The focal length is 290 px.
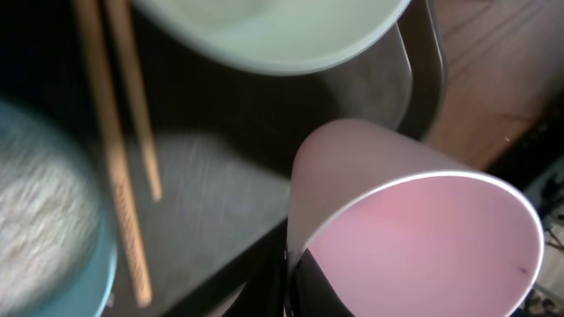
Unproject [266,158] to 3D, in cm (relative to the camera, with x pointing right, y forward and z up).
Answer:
(-1.0, 16.2, 0.1)

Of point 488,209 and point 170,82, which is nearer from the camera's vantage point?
point 488,209

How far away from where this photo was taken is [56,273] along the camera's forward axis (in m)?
0.128

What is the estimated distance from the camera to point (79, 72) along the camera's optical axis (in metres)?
0.117

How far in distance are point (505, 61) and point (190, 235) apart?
251 mm

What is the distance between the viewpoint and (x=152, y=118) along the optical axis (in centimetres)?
13.3

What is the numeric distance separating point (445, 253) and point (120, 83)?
0.528ft

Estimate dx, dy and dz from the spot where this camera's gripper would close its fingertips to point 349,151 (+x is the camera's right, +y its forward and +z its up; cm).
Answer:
(2.5, 1.3, 3.6)

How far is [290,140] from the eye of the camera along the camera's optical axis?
164 mm

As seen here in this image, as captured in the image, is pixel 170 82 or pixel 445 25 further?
pixel 445 25

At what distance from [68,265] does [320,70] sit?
6.10 inches

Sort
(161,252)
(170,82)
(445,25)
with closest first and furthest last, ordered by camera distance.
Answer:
1. (170,82)
2. (161,252)
3. (445,25)

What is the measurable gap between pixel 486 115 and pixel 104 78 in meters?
0.257

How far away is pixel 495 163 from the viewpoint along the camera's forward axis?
0.246m

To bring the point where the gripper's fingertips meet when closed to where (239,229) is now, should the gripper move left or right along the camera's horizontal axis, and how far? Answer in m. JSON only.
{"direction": "left", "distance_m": 0.026}

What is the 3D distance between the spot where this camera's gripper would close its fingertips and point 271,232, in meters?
0.085

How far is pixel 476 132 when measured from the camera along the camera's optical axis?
22.4 centimetres

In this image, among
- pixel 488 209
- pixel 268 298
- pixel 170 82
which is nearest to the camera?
pixel 268 298

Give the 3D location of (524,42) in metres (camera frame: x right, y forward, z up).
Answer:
(0.180, 0.212, 0.087)

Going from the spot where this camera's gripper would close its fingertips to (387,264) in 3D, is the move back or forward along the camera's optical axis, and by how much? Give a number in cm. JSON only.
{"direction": "forward", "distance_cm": 3.8}

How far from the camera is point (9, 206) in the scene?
0.113 m

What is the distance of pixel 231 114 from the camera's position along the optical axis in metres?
0.147

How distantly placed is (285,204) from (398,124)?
0.304 ft

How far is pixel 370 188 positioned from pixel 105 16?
12.2cm

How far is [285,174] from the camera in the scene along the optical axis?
6.70 inches

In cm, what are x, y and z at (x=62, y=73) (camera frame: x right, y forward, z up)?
(-9.0, 11.5, 3.5)

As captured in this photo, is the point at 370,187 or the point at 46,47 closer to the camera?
the point at 370,187
